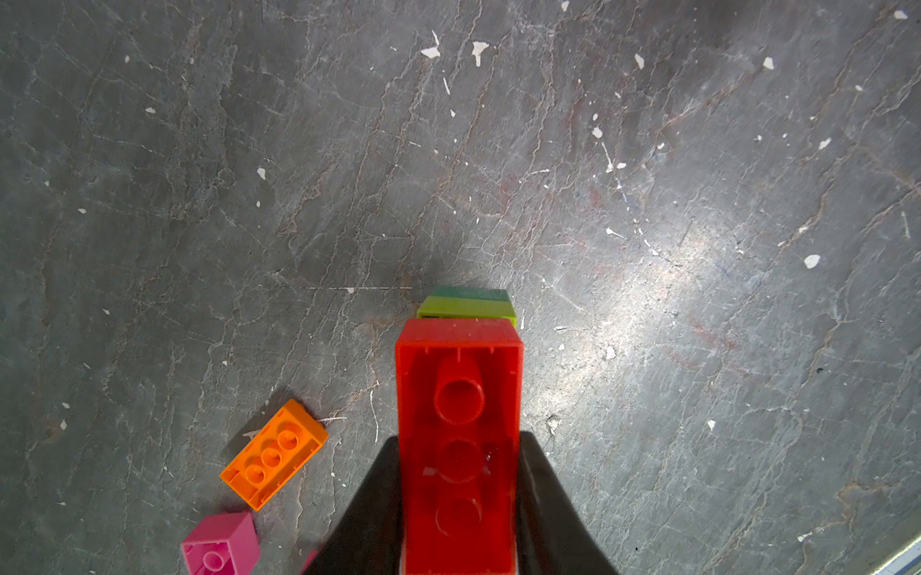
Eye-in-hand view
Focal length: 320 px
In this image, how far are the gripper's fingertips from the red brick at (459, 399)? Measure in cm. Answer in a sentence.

From the fingertips, the distance to the red brick at (459, 399) comes to 2.9cm.

